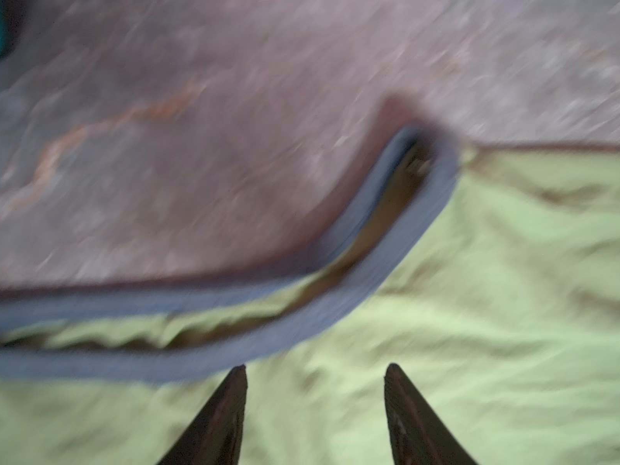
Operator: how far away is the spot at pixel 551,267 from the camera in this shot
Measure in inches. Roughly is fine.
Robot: 6
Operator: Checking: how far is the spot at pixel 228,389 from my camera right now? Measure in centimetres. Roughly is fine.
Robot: 8
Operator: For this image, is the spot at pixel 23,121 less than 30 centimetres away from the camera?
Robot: yes
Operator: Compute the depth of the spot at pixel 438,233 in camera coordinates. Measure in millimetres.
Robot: 139
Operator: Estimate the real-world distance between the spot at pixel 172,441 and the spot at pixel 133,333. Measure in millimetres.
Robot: 63
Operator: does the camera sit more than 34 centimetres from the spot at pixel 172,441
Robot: no
